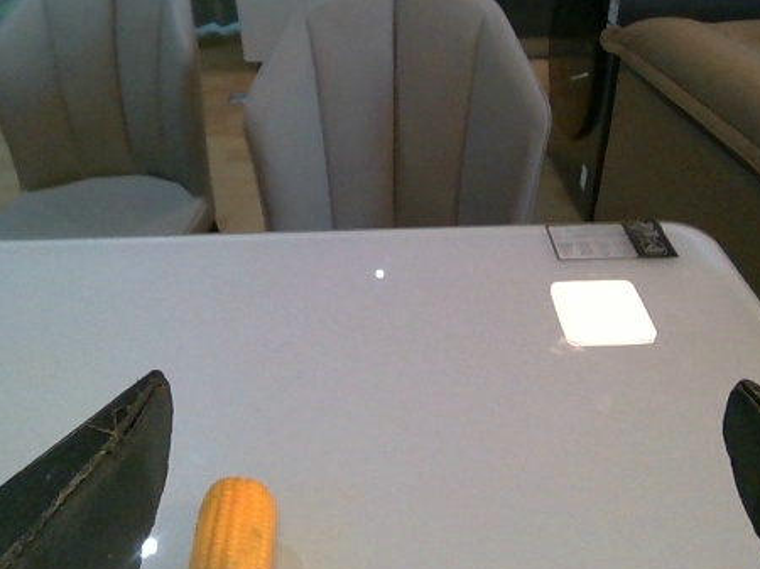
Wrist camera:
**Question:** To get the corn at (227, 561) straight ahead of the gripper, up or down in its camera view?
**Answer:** down

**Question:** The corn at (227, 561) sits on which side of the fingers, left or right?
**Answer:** left

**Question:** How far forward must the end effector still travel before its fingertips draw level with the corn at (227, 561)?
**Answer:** approx. 16.7 centimetres

